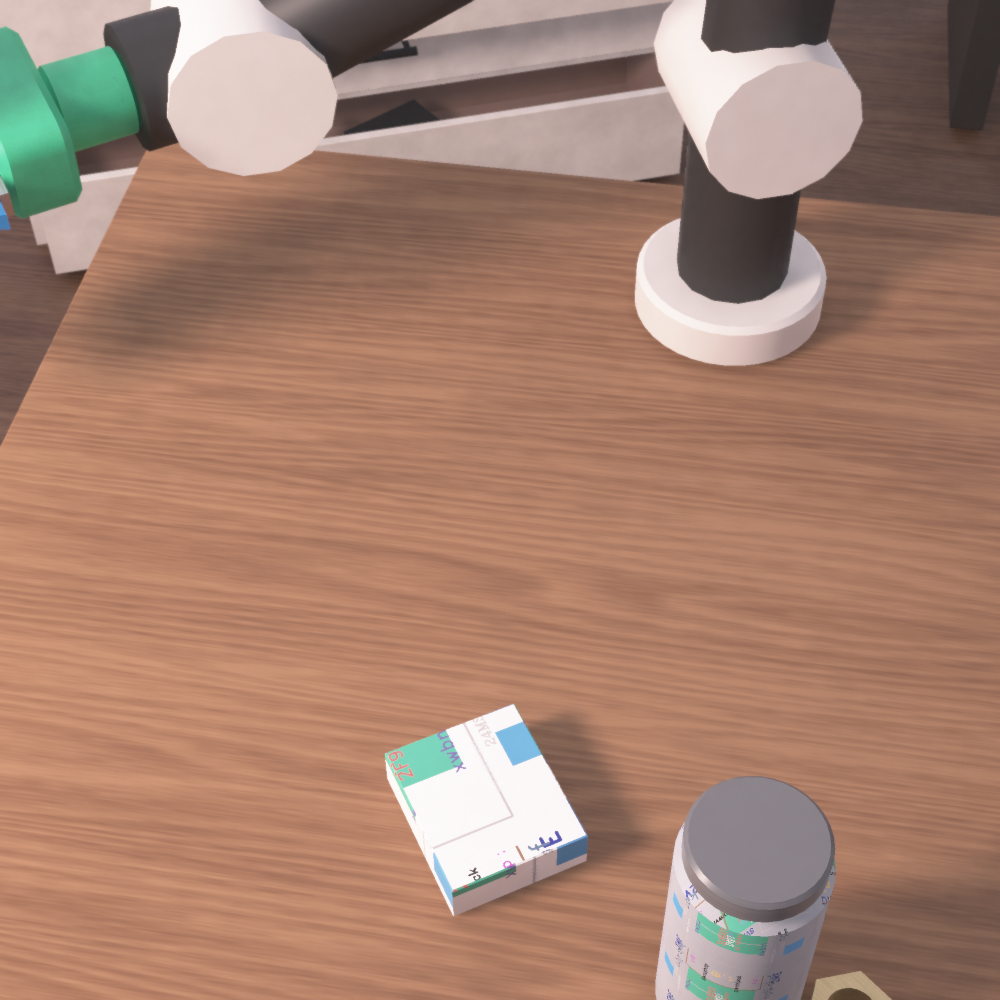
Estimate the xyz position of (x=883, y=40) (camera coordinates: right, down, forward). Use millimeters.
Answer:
(549, -657, 2400)

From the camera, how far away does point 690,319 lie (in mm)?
1089

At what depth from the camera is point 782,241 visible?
107.3 cm

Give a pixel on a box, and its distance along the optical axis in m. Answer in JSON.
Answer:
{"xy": [485, 809], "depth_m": 0.860}

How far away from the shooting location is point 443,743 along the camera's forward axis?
34.88 inches

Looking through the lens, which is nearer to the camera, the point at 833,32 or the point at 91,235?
the point at 91,235

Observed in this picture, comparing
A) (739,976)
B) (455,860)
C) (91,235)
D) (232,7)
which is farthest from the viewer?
(91,235)

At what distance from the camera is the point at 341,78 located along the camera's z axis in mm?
2031

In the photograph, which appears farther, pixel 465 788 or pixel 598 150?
pixel 598 150

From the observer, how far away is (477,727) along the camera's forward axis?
89.2cm

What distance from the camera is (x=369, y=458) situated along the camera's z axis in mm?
1057

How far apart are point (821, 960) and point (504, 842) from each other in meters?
0.167

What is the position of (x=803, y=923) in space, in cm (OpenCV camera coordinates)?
(12.7, 17.7, 70.1)

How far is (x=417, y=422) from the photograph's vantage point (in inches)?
42.42

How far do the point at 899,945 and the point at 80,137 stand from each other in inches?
24.27

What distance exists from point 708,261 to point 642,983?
1.546 feet

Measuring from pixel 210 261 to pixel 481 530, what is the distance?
0.315 metres

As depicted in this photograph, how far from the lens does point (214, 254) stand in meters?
1.187
